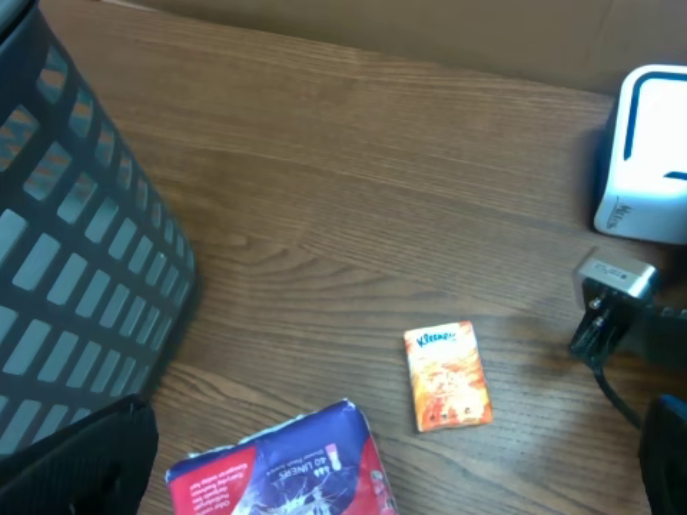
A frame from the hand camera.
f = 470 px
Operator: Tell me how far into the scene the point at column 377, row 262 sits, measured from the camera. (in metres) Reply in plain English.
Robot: Along the camera's viewing axis, the point at column 377, row 262 is 0.411 metres out.
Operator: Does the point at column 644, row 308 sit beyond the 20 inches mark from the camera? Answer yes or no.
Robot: No.
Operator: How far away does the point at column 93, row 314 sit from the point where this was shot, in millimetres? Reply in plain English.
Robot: Along the camera's viewing axis, the point at column 93, row 314 is 276 millimetres out.
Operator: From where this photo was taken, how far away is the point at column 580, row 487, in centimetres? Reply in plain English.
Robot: From the lens, the point at column 580, row 487 is about 31.4 centimetres away.
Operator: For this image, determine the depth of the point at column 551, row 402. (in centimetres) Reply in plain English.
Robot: From where the picture was taken, the point at column 551, row 402 is about 34.0 centimetres away.
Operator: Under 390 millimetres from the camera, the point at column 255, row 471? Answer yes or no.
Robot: Yes.
